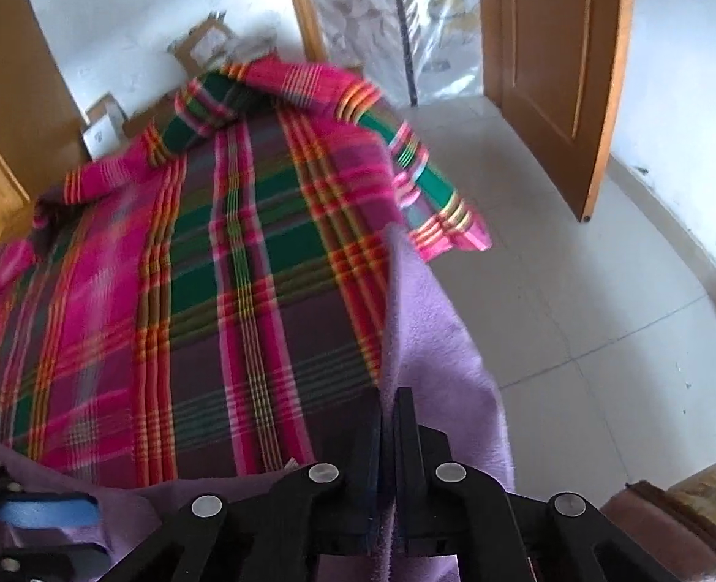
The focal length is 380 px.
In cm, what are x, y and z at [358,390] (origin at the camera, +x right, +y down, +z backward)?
(0.0, 4.7, -17.5)

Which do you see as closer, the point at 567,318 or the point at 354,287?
the point at 354,287

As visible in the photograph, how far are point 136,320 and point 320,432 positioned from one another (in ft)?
0.539

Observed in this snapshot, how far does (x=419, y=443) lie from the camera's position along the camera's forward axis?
0.296 ft

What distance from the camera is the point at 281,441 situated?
0.547 ft

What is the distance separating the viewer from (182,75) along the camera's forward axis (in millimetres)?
1174

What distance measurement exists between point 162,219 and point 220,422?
214mm

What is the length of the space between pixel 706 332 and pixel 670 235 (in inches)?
14.90

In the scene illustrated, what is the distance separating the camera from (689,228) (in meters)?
0.866

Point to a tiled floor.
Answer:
(565, 277)

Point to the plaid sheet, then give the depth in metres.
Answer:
(210, 277), 0.244 metres

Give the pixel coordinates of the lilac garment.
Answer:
(437, 320)

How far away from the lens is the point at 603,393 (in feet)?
2.523

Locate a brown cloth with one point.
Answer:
(694, 546)

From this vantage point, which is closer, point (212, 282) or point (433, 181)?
point (212, 282)

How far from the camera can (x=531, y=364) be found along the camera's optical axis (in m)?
0.870

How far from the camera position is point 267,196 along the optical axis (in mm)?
285

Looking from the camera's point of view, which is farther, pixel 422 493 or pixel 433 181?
pixel 433 181

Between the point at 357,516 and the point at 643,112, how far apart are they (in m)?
1.446

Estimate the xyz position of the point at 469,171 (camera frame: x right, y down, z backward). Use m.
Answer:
(0.424, -0.464, -1.365)

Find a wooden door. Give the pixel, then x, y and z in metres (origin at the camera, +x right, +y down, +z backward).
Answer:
[559,32], at (0.607, -0.823, -0.851)

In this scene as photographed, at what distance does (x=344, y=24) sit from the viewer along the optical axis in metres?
1.391
